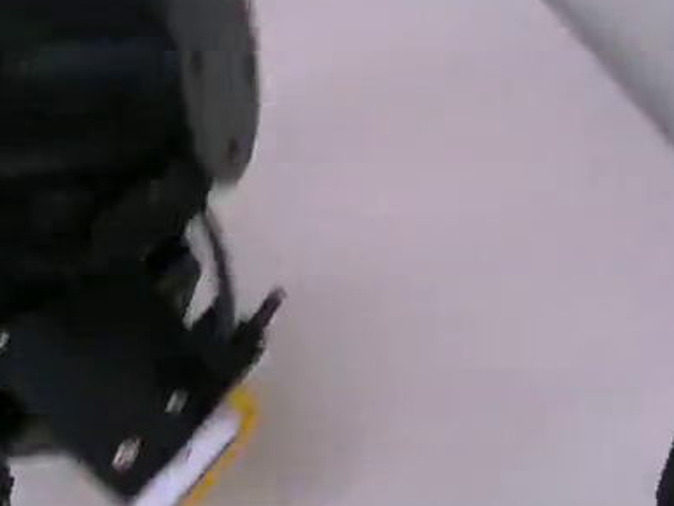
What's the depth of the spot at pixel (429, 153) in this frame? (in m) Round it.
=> 0.44 m
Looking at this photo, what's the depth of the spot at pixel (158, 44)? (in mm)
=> 127 mm
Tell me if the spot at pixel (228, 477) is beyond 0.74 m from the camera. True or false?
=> False
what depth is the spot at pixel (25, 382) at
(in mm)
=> 200 mm
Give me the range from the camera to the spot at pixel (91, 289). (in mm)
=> 214 mm
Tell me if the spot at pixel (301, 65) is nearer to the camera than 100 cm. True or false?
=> True
